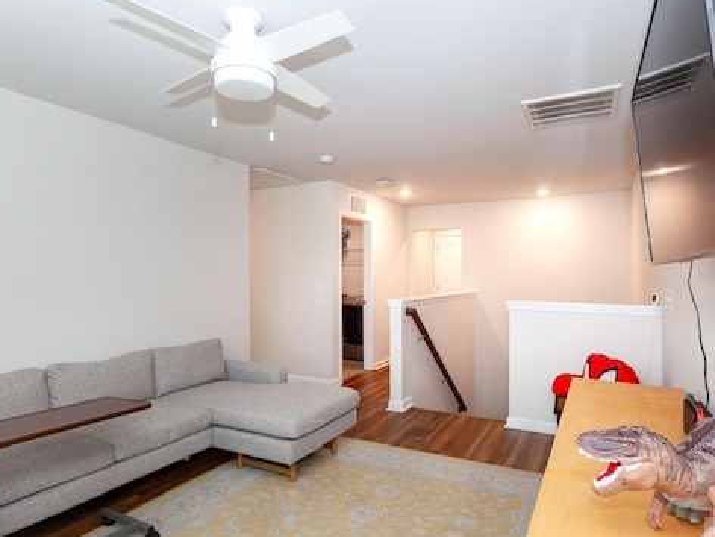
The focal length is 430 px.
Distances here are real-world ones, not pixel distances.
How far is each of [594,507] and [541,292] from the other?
218 inches

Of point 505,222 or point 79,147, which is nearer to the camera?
point 79,147

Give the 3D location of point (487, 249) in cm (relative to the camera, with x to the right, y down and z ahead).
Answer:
(195, -28, 634)

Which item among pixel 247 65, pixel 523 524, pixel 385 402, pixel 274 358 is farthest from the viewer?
pixel 274 358

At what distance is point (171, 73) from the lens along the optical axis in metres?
2.52

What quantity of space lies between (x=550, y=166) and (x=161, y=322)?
3.97 m

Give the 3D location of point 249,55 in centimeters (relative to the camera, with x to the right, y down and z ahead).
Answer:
(-44, -88, 183)

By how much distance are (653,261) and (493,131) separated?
2.00 m

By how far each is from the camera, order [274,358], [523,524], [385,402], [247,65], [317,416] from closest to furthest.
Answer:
1. [247,65]
2. [523,524]
3. [317,416]
4. [385,402]
5. [274,358]

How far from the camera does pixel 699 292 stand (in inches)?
74.5

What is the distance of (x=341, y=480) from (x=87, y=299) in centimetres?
221

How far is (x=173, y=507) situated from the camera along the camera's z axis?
245cm

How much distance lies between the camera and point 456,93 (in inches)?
105

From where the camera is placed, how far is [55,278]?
3011 millimetres

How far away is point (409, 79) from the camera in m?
2.49

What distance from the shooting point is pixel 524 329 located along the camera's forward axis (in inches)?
142

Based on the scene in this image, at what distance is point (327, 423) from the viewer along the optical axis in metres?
2.95

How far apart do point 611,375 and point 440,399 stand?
2.33 m

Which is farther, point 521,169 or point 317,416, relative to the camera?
point 521,169

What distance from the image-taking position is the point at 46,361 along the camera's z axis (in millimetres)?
2927

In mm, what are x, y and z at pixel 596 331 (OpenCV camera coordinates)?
(1933, 509, 3365)

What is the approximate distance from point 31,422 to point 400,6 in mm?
2381

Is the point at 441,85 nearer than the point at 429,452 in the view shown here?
Yes
